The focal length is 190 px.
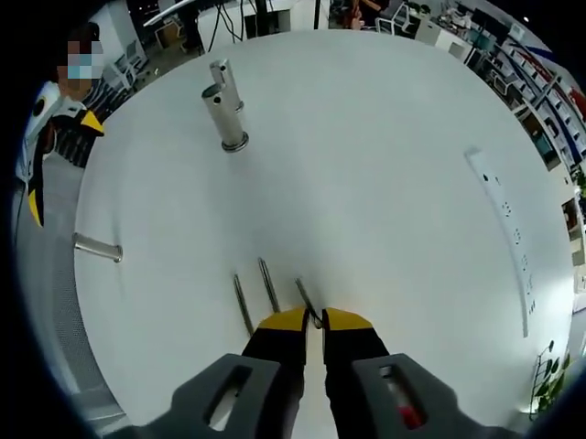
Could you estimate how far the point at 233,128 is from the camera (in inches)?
5.47

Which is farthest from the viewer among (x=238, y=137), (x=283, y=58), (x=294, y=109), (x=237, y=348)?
(x=283, y=58)

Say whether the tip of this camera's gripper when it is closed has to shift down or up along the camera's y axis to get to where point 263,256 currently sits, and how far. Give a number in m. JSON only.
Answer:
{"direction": "up", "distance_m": 0.039}

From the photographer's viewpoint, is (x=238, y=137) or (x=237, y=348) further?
(x=238, y=137)

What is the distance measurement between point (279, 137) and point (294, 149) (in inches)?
0.81

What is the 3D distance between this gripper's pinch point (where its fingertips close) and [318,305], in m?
0.008

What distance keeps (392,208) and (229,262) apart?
133mm

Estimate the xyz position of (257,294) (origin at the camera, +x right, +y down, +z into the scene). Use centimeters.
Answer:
(-3.3, 4.8, 12.7)

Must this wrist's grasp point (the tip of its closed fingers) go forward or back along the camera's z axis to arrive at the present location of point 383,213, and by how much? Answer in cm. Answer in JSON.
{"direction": "forward", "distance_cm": 2.1}

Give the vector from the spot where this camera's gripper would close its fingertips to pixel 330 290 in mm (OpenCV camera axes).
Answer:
(14, -16, 3)

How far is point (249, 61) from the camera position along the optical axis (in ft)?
0.733

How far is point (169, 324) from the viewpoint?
115mm

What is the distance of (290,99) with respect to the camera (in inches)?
7.33

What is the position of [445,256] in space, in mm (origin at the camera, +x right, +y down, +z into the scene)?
(122, 28, 136)

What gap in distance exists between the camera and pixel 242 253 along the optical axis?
0.135m

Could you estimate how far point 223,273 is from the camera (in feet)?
0.428

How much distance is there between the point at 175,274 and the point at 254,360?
4.41 inches

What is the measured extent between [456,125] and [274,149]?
0.261 meters

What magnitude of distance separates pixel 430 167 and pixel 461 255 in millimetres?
92

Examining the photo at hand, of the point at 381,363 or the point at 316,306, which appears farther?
the point at 316,306

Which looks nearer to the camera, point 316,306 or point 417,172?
point 316,306

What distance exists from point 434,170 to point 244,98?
22.7cm

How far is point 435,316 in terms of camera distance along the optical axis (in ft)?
0.398

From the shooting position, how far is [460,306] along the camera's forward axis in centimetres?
12.3

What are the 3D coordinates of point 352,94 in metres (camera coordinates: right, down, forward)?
(0.057, -0.158, 0.193)

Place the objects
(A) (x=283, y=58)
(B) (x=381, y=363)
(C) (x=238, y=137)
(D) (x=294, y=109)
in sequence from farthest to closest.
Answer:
(A) (x=283, y=58) > (D) (x=294, y=109) > (C) (x=238, y=137) > (B) (x=381, y=363)

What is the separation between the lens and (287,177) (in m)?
0.154
